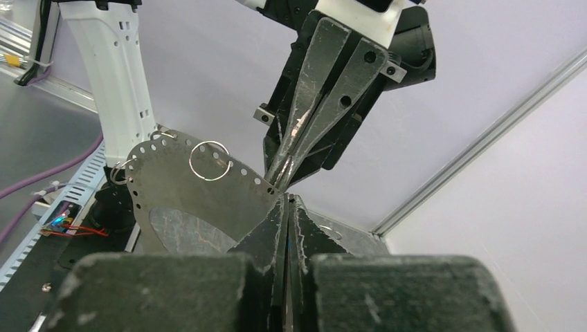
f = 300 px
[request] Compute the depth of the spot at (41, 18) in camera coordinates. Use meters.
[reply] 0.543 meters
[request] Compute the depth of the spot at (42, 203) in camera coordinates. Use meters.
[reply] 0.437 meters
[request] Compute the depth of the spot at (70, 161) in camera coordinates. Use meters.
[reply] 0.510 meters
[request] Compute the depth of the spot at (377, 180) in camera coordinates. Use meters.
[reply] 0.901 meters
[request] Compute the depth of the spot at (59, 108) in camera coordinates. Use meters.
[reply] 0.583 meters
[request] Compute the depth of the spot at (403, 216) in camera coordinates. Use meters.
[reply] 0.974 meters
